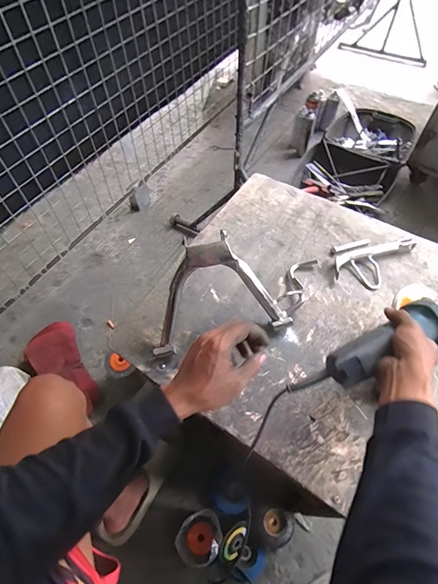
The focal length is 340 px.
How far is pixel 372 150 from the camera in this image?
1604mm

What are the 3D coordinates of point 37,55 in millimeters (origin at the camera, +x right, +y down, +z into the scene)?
(-454, -591, 860)

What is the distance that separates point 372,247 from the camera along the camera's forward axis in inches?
30.21

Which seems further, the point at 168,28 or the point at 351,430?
the point at 168,28

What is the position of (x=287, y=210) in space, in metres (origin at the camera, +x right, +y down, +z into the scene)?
(0.171, -0.202, 0.856)

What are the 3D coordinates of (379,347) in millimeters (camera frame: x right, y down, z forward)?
(229, 80, 492)

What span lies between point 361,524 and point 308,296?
0.454 m

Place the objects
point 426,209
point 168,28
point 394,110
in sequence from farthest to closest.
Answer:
point 394,110, point 426,209, point 168,28

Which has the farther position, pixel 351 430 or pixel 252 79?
pixel 252 79

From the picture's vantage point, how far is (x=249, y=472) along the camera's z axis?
92.1 cm

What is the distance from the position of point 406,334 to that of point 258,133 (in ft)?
2.709

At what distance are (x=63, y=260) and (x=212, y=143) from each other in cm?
102.8

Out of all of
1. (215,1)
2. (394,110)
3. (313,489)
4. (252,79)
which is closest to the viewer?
(313,489)

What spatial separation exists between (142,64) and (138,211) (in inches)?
21.27

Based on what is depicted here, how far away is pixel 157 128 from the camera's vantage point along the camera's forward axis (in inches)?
56.00

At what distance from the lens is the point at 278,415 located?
22.79 inches

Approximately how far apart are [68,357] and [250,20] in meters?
1.069

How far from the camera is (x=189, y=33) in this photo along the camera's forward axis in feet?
4.357

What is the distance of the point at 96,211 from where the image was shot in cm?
137.3

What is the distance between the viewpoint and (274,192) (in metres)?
0.893

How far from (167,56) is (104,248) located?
2.469ft

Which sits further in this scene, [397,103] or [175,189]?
[397,103]

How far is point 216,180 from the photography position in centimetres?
158.5
